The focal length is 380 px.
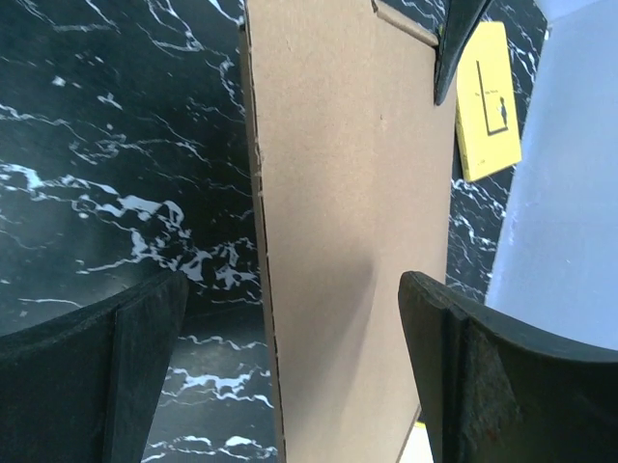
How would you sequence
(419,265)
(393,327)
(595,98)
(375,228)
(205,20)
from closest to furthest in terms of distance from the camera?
(375,228) < (393,327) < (419,265) < (205,20) < (595,98)

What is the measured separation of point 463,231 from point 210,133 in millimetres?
391

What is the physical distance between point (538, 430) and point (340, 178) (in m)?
0.10

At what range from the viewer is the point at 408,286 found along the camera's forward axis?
13.9cm

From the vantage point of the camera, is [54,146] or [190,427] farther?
[190,427]

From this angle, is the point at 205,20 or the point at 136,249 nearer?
the point at 136,249

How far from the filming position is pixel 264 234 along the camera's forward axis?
10.8 centimetres

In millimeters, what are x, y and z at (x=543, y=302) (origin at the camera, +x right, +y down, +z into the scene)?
(346, 100, 558)

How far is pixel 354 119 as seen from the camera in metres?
0.14

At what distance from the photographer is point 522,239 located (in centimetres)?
60.9

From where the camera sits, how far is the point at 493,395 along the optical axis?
80 millimetres

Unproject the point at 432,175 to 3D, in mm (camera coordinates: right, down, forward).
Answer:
(80, -39, 248)

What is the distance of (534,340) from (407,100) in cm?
14.5

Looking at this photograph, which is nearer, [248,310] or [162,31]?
[162,31]

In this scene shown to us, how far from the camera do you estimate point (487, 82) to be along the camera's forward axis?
0.55m

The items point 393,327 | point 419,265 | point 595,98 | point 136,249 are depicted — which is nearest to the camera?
point 393,327

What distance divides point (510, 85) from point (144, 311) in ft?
2.16

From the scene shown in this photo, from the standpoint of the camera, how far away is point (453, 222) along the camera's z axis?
0.54 meters

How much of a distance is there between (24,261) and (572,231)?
2.172 ft

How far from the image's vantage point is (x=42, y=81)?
26.9 cm

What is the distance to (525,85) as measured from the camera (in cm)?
64.8

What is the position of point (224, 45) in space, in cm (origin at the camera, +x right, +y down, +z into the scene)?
(-7.8, -17.3, 34.4)

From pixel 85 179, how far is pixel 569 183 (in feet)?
2.13
